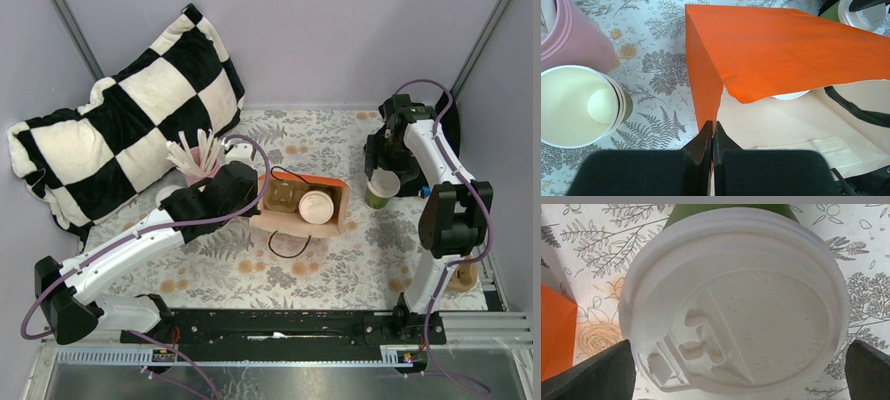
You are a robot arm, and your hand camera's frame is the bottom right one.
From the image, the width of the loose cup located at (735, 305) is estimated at 83 mm.
